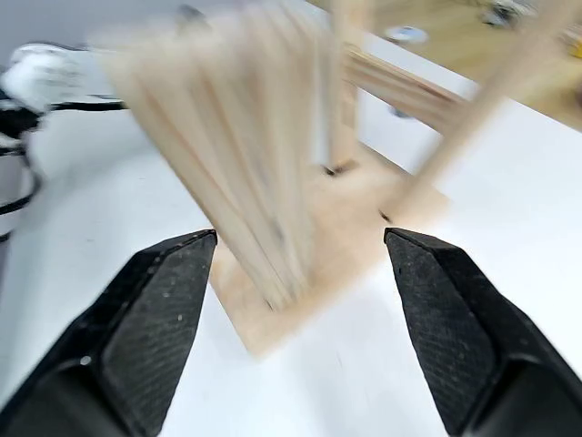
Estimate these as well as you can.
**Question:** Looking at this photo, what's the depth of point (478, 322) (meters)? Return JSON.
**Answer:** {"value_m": 0.054}

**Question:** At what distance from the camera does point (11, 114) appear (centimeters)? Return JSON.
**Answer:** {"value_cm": 26.5}

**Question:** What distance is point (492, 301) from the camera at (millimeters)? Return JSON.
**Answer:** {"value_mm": 57}

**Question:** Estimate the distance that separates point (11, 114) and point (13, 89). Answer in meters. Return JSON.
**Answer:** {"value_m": 0.024}

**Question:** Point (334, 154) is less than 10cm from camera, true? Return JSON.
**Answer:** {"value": false}

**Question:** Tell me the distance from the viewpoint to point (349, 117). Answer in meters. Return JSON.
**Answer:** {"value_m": 0.267}

